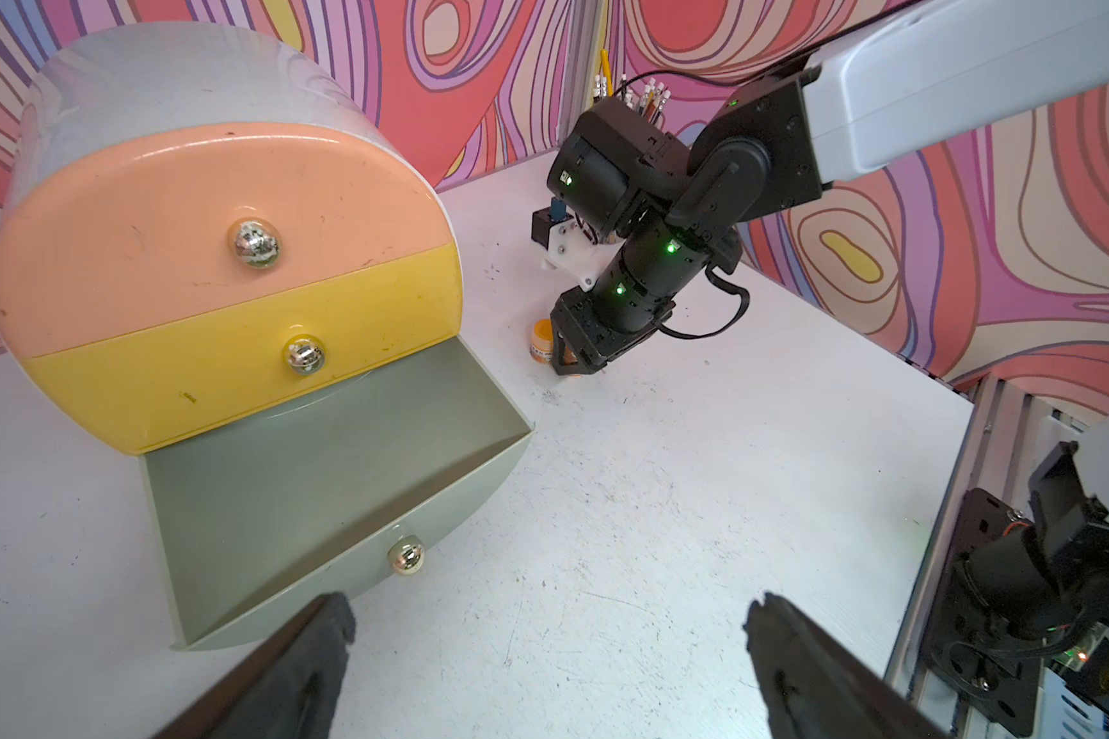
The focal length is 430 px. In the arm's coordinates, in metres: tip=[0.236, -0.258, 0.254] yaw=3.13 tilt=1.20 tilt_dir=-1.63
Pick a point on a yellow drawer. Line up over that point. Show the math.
Yellow drawer: pixel (149, 388)
Going straight down, the gripper lands at: (504, 730)
Gap right in the picture ≈ -0.205 m
Gap up in the picture ≈ 0.127 m
Picture right, in the arm's axes = (cos(yaw), sin(yaw)) = (cos(3.13), sin(3.13)) = (-1.000, 0.012)
Picture up, in the arm's axes = (-sin(yaw), cos(yaw)) = (-0.012, -1.000)
Move = gap right × picture right + gap up × picture up = -0.205 × (-1.000, 0.012) + 0.127 × (-0.012, -1.000) = (0.203, -0.129) m
Goal = tip + move = (0.236, -0.258) + (0.203, -0.129) = (0.439, -0.387) m
Distance to move = √(0.203² + (-0.129)²) = 0.241 m
Lined up before the move (within 0.02 m)? 0.241 ≥ 0.02, so no
